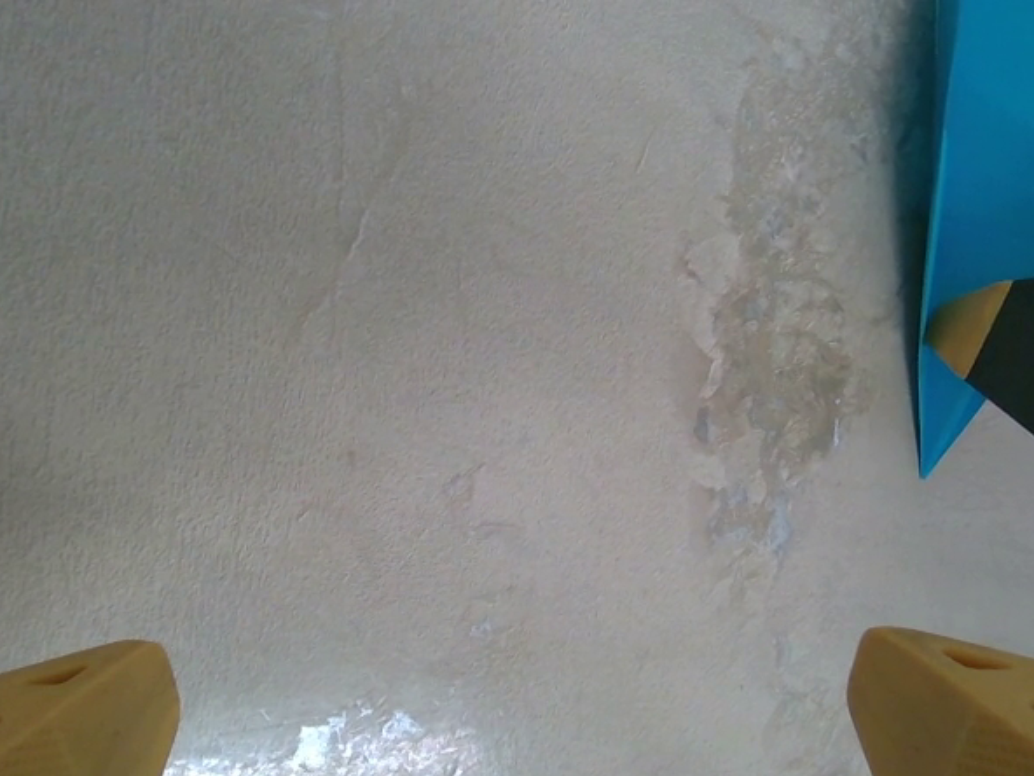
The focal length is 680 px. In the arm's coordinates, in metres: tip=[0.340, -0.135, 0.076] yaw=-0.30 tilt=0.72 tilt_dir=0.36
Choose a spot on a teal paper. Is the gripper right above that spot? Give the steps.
Teal paper: at (998, 219)
Going straight down, the gripper lands at: (342, 567)
Offset right in the picture ≈ 0.252 m
Offset up in the picture ≈ 0.104 m
Picture right, in the arm's axes = (cos(yaw), sin(yaw)) = (cos(-0.30), sin(-0.30)) = (0.955, -0.296)
Picture up, in the arm's axes = (-sin(yaw), cos(yaw)) = (0.296, 0.955)
Move = offset right × picture right + offset up × picture up = 0.252 × (0.955, -0.296) + 0.104 × (0.296, 0.955) = (0.271, 0.025) m
New position = tip + move = (0.340, -0.135) + (0.271, 0.025) = (0.611, -0.110) m
Distance to move = √(0.271² + 0.025²) = 0.272 m
Lined up (within 0.02 m)? 0.272 ≥ 0.02, so no
